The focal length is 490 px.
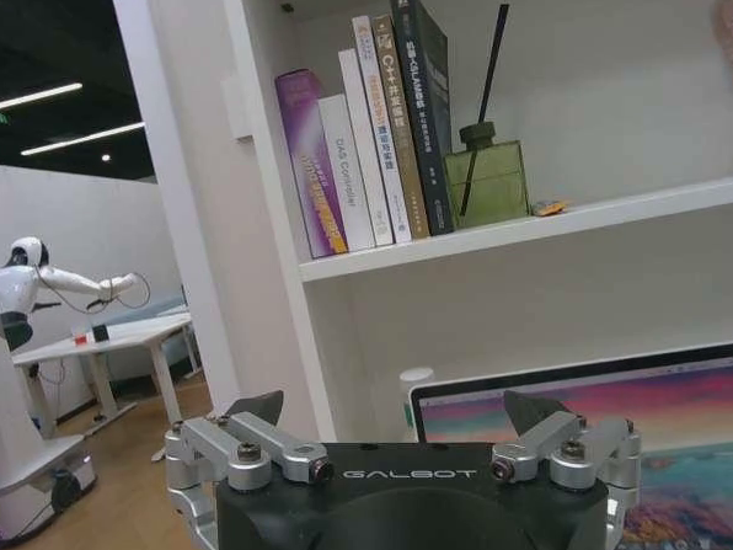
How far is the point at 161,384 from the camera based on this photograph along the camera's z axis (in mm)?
2969

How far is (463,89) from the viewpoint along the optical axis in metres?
0.68

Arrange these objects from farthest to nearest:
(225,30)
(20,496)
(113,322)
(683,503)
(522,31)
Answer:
1. (113,322)
2. (20,496)
3. (225,30)
4. (522,31)
5. (683,503)

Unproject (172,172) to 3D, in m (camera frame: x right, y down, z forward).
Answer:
(-0.297, -0.156, 0.744)

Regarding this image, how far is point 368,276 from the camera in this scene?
72.6cm

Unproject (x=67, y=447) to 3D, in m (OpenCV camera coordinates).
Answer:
(-1.551, 0.893, 2.466)

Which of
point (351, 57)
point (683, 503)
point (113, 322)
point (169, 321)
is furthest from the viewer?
point (113, 322)

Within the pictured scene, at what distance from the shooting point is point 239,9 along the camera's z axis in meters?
0.47

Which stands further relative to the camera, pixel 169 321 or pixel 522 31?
pixel 169 321

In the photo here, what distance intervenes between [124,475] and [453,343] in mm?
2657

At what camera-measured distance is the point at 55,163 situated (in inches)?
212.73

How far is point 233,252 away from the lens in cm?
75.8

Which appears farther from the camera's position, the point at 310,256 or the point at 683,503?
the point at 310,256

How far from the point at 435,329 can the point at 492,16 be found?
442 millimetres

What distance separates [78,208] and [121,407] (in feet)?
6.32

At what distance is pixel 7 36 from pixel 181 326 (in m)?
3.10

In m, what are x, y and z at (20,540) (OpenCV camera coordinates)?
(-1.581, 1.214, 2.166)

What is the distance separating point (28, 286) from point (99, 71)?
3401mm

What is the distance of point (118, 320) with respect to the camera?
4.10 metres

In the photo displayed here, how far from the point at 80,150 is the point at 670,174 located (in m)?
6.13

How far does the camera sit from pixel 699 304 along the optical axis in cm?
67.2

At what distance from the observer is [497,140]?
2.232 feet

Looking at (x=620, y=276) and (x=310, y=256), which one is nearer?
(x=310, y=256)
